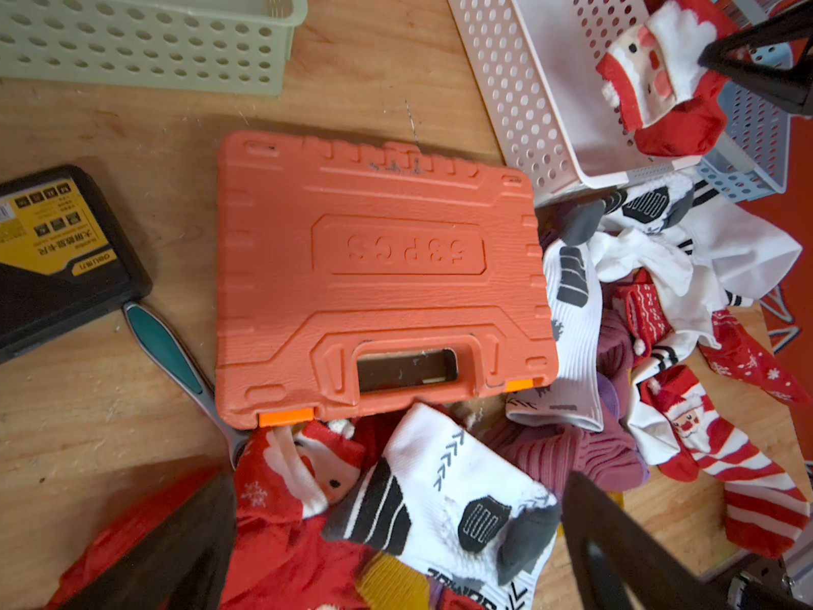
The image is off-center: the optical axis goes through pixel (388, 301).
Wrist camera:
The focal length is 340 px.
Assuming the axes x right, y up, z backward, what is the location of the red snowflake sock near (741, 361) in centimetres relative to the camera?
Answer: (42.0, -7.6, -41.6)
